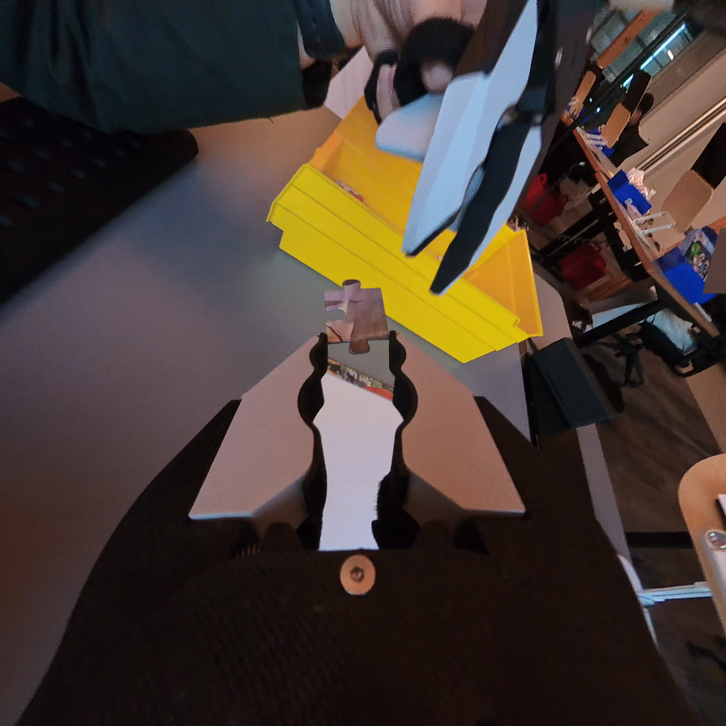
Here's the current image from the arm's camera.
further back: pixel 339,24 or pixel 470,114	Pixel 339,24.
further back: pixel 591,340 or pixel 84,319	Pixel 591,340.
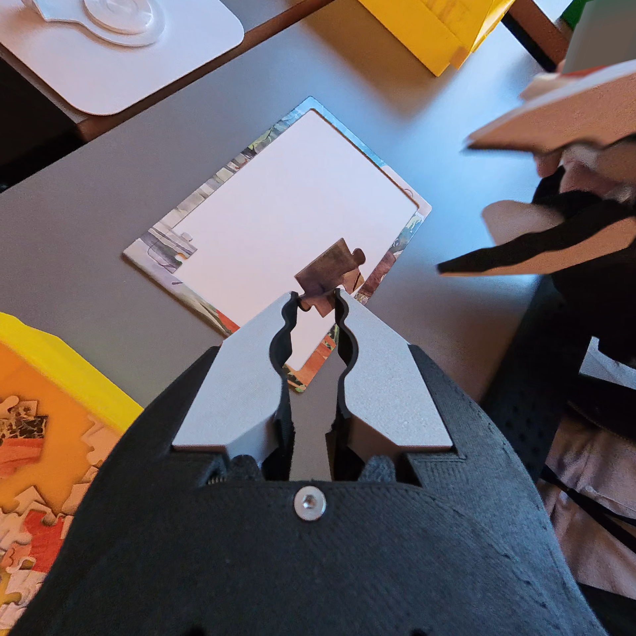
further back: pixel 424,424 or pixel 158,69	Pixel 158,69.
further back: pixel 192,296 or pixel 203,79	Pixel 203,79.
